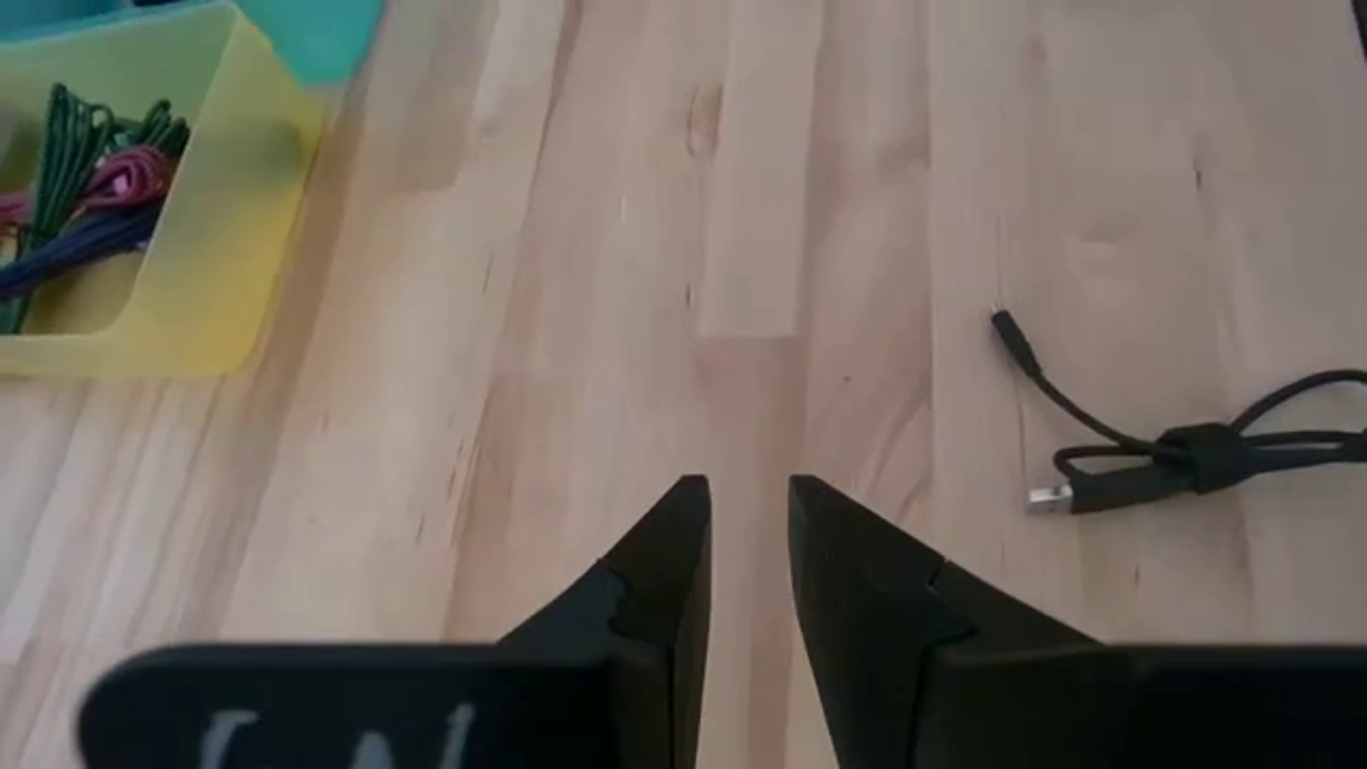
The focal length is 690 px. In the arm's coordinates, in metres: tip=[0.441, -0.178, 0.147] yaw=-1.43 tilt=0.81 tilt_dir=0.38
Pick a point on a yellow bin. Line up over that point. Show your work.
Yellow bin: at (159, 312)
Spot straight below the gripper: (822, 619)
Offset right in the picture ~ -0.275 m
Offset up in the picture ~ 0.130 m
Picture right, in the arm's axes = (cos(yaw), sin(yaw)) = (cos(-1.43), sin(-1.43)) = (0.140, -0.990)
Picture up, in the arm's axes = (-sin(yaw), cos(yaw)) = (0.990, 0.140)
Move = offset right * picture right + offset up * picture up = -0.275 * (0.140, -0.990) + 0.130 * (0.990, 0.140) = (0.090, 0.290) m
New position = tip + move = (0.441, -0.178) + (0.090, 0.290) = (0.531, 0.112) m
Distance to move = sqrt(0.090**2 + 0.290**2) = 0.304 m
Already lined up (within 0.02 m)? 0.304 >= 0.02, so no
